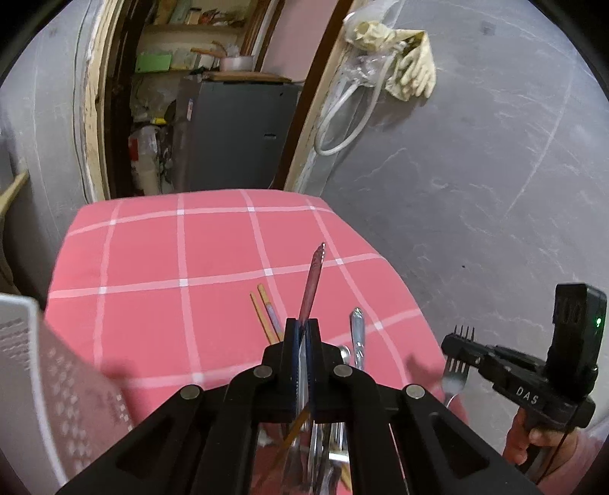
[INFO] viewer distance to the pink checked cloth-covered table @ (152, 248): 244 millimeters
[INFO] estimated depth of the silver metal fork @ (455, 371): 154 millimeters
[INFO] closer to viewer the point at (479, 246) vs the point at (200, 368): the point at (200, 368)
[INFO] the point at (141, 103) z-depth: 1125 millimeters
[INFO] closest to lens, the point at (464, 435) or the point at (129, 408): the point at (464, 435)
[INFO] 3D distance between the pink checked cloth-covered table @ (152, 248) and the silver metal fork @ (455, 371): 344 millimeters
